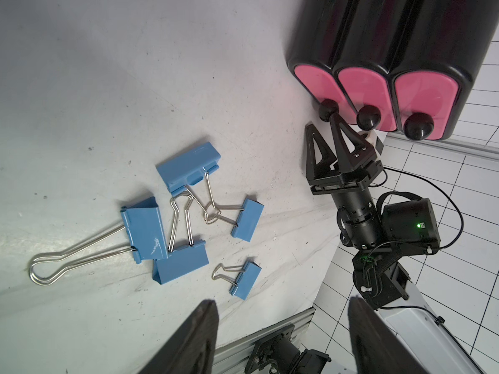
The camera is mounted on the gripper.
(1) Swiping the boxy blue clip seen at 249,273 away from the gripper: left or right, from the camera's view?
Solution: left
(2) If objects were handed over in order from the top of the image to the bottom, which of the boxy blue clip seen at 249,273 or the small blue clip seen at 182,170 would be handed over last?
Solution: the boxy blue clip
